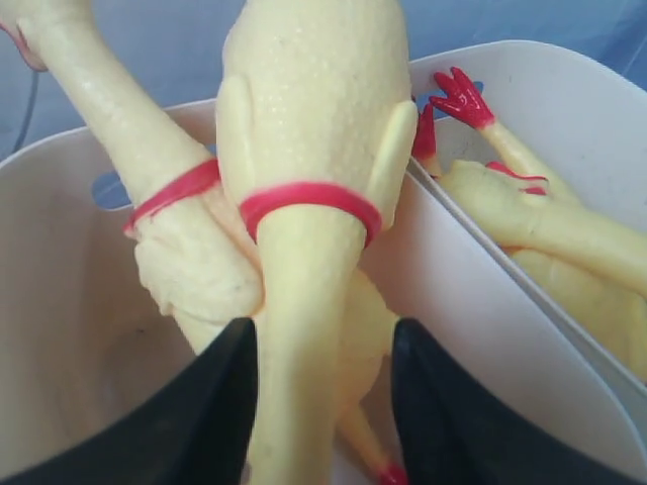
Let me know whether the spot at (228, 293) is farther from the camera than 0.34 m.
no
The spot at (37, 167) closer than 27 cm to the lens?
yes
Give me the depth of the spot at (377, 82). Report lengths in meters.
0.186
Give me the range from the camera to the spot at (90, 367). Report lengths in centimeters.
27.9
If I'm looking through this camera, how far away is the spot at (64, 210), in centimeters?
22.9
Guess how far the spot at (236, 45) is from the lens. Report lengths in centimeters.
19.8
